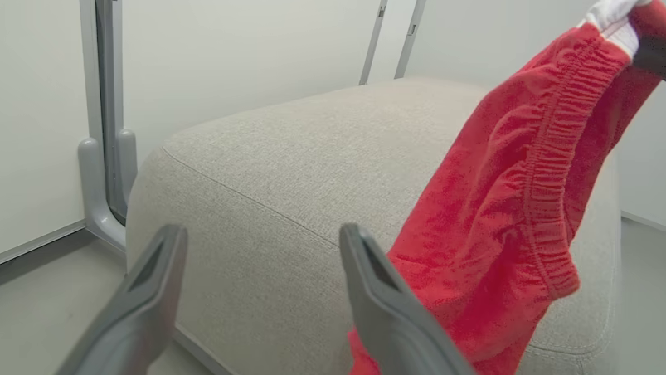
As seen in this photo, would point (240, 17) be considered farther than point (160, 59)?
Yes

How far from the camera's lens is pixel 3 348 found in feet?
1.73

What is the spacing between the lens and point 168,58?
757mm

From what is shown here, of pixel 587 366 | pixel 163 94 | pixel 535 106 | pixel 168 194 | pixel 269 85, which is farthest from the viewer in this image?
pixel 269 85

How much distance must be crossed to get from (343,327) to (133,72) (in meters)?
0.60

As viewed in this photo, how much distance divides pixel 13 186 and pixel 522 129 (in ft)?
2.28

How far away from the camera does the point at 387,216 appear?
397 millimetres

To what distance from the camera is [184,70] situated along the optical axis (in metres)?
0.80

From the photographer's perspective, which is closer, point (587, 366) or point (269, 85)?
point (587, 366)

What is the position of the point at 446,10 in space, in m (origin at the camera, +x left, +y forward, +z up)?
(-0.365, 1.396, 0.576)

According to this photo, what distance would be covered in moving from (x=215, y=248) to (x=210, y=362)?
200 mm

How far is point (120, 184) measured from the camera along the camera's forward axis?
756 millimetres

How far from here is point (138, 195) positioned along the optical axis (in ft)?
1.61

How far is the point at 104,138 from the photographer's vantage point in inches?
28.12

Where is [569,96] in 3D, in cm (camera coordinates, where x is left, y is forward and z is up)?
(-9.9, 18.6, 3.8)

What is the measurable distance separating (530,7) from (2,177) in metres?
1.40

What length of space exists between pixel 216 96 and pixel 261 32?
0.19m

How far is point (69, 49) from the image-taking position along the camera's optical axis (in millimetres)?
581

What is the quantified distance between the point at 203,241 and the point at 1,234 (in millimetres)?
420

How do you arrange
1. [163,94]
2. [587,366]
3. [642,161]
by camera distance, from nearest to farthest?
[587,366] → [163,94] → [642,161]

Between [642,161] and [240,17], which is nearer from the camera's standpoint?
[240,17]

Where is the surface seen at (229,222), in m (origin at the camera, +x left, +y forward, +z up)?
(0.109, 0.415, -0.037)

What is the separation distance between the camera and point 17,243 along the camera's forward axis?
23.93 inches
